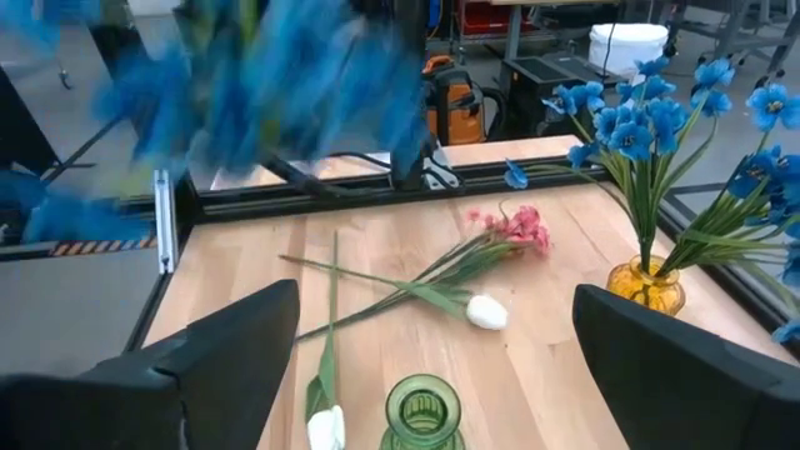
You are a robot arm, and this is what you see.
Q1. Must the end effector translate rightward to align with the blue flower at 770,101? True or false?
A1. True

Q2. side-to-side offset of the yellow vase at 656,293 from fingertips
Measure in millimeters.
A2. Right: 246 millimeters

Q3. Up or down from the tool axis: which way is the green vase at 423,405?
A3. Down

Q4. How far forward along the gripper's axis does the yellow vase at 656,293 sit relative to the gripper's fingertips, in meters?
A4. 0.260 meters

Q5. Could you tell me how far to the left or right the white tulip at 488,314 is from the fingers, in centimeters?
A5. Right: 8.8 centimeters

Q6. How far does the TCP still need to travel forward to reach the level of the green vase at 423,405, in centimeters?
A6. 12.0 centimeters

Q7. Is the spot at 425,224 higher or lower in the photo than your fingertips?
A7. Higher

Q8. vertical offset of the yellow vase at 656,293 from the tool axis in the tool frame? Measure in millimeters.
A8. Down: 149 millimeters

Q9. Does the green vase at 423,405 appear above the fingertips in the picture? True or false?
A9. False

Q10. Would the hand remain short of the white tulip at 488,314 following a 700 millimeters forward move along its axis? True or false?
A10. False

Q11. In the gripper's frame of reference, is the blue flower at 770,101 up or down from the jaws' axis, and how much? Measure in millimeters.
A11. Up: 40 millimeters

